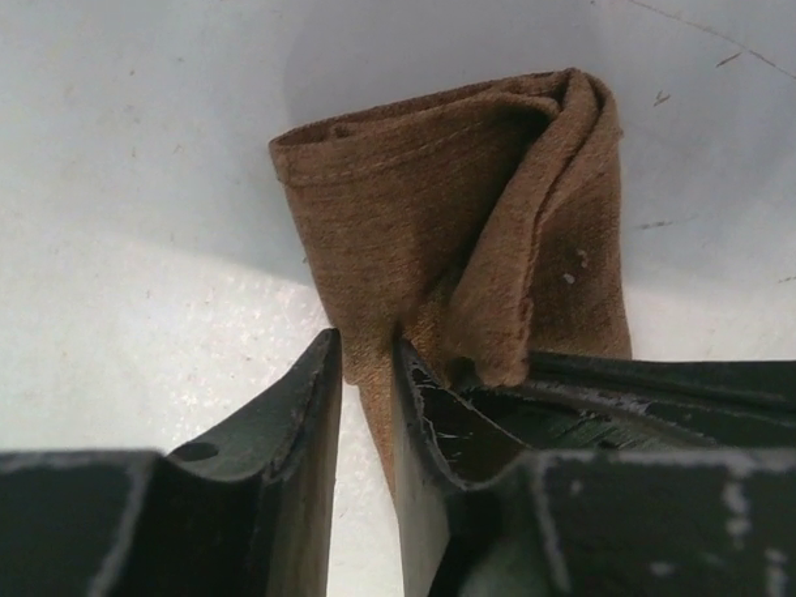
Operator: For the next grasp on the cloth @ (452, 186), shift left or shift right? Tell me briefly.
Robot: right
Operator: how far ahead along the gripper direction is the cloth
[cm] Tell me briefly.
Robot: The cloth: 2.4 centimetres.
